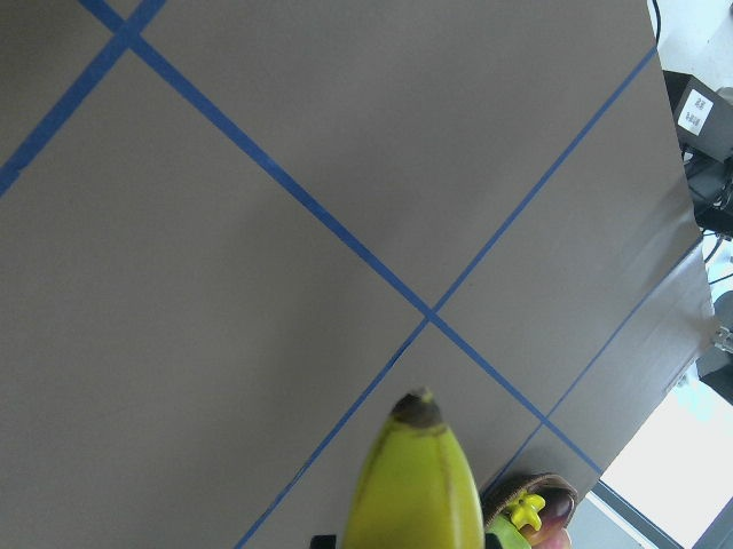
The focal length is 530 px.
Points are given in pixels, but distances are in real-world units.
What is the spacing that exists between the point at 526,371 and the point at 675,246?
1.093ft

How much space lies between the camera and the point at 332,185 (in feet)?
1.465

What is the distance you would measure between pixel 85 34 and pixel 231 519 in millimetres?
468

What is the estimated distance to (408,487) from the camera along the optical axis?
13.2cm

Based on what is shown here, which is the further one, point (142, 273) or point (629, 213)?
point (629, 213)

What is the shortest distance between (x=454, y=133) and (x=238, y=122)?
0.682 feet

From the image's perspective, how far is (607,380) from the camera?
36.74 inches

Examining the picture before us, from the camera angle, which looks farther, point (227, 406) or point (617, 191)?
point (617, 191)

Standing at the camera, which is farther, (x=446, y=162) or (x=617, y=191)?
(x=617, y=191)

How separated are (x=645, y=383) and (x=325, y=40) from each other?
949 millimetres

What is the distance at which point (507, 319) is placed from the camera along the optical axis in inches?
26.64

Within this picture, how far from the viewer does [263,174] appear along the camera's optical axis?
0.408 metres

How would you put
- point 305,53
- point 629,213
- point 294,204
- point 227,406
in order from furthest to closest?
1. point 629,213
2. point 227,406
3. point 294,204
4. point 305,53

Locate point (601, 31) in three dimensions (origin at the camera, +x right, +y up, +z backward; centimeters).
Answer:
(24.1, 25.2, -54.3)

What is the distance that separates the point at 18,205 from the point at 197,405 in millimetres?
222

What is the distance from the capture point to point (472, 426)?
0.745 metres

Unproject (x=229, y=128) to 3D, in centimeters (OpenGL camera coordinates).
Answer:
(-9.7, 10.5, -37.8)

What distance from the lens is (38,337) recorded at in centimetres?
36.8

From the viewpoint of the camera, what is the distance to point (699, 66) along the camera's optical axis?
0.840 metres

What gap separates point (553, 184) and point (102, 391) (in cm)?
50.2

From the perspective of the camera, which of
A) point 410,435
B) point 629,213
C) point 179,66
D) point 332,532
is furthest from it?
point 629,213

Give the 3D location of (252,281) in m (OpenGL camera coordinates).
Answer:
(-0.095, -0.004, -0.445)

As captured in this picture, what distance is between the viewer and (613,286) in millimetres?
793
